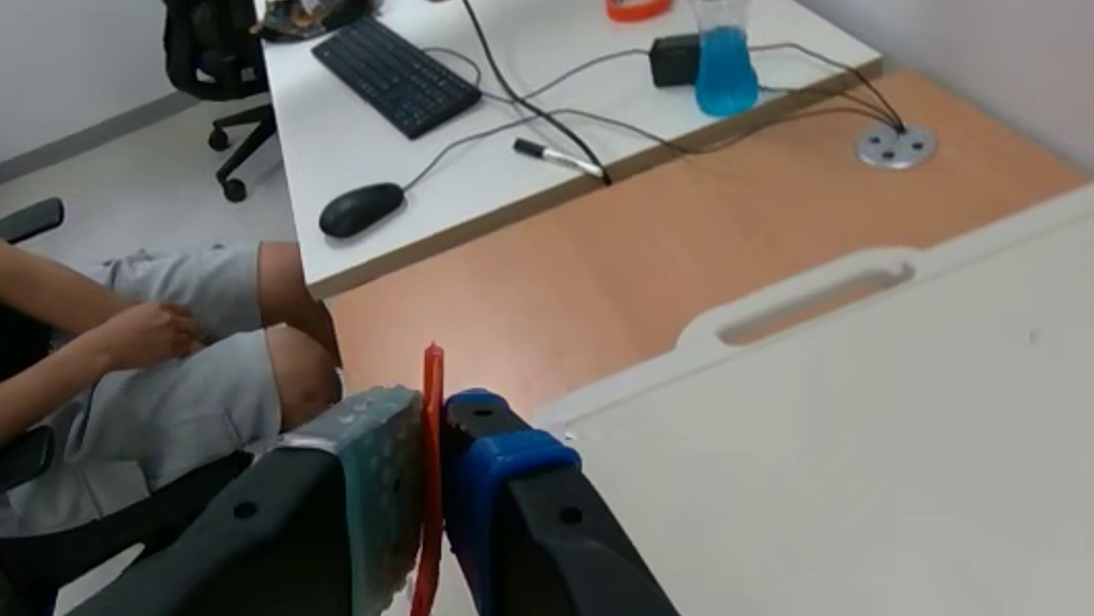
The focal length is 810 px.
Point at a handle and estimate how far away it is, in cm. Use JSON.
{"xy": [751, 318], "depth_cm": 41.9}
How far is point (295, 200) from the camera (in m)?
1.009
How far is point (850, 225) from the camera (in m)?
0.745
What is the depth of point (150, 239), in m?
2.418
